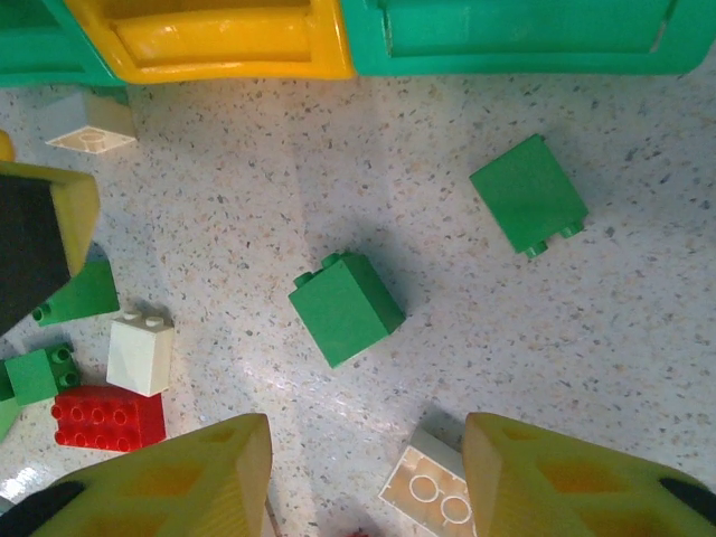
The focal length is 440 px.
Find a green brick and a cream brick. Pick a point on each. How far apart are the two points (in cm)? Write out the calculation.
Green brick: pixel (344, 305), depth ≈ 18.7 cm
Cream brick: pixel (431, 488), depth ≈ 19.4 cm
Difference across the image ≈ 9.1 cm
Depth difference = 19.4 - 18.7 = 0.7 cm
Total distance = √(difference across the image² + depth difference²) = √(9.1² + 0.7²) = 9.1 cm
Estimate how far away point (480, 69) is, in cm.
16.3
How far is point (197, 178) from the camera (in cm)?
24.0
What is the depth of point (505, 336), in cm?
19.8
